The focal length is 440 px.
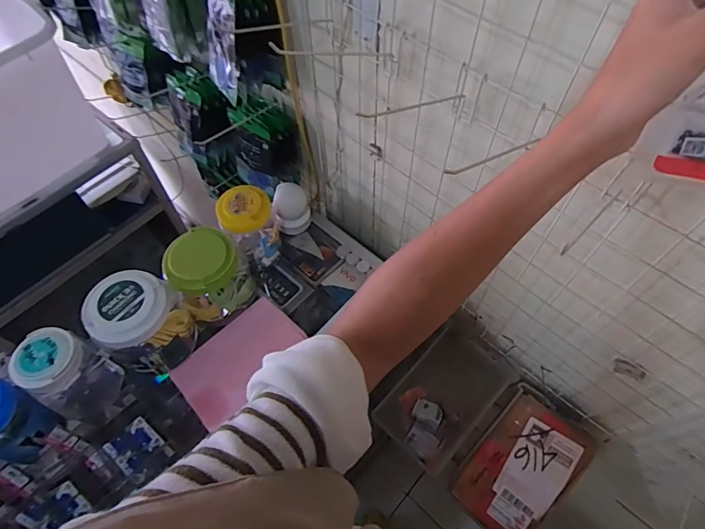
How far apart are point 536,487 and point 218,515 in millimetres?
739

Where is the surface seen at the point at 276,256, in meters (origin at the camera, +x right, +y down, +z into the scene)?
(-0.152, -0.015, 0.870)

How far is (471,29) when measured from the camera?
47.5 centimetres

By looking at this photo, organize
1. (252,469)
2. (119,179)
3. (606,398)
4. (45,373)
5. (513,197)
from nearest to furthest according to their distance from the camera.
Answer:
(252,469), (513,197), (45,373), (606,398), (119,179)

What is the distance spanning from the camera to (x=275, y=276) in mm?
898

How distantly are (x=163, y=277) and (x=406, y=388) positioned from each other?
0.555 metres

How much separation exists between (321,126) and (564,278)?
1.616ft

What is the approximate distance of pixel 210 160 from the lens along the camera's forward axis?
37.53 inches

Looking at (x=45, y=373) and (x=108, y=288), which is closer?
(x=45, y=373)

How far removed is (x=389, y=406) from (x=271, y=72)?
70.5 cm

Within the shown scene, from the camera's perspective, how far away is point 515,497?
30.35 inches

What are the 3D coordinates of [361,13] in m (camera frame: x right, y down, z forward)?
(0.012, -0.332, 0.577)

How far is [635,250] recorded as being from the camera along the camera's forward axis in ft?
1.712

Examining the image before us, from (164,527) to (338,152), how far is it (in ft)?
2.364

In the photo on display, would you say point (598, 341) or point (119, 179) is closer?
point (598, 341)

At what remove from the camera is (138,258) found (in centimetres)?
172.5

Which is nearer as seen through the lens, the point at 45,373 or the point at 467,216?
the point at 467,216

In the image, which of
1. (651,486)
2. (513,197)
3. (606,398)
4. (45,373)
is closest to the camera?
(513,197)

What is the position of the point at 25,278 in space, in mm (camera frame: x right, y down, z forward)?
(-1010, 42, 1349)

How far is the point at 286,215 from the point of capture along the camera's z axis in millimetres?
869

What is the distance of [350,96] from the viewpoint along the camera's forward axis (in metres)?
0.701

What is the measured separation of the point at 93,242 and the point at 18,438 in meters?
0.958

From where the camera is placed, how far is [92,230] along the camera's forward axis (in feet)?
4.622
